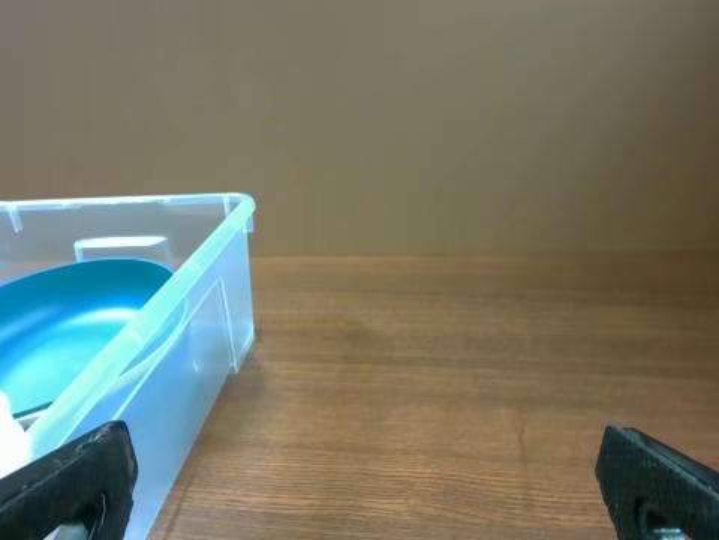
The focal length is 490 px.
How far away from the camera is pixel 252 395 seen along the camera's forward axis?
1.318ft

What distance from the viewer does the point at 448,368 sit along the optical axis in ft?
1.361

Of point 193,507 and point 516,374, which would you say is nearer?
point 193,507

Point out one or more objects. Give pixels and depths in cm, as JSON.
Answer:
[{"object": "container", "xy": [196, 324], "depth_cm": 33.4}, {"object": "brown wall", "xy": [504, 122], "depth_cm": 54.7}]

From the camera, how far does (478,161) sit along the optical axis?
571mm

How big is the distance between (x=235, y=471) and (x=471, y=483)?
0.511 feet

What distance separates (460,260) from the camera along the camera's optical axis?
1.998 ft

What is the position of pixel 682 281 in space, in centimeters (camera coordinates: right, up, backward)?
(36.1, -1.3, -52.6)

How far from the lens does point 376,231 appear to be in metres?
0.625

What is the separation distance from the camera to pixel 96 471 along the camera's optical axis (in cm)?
8.3

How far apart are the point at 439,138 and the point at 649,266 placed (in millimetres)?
293

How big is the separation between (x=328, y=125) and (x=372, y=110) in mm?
54

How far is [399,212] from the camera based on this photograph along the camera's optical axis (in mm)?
610

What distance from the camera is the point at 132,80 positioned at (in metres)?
0.570

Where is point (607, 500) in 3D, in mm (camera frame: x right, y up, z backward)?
(48, -44, -92)

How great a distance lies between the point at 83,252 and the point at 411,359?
1.062 feet

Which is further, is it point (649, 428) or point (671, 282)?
point (671, 282)

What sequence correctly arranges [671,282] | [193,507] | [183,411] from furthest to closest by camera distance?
1. [671,282]
2. [183,411]
3. [193,507]
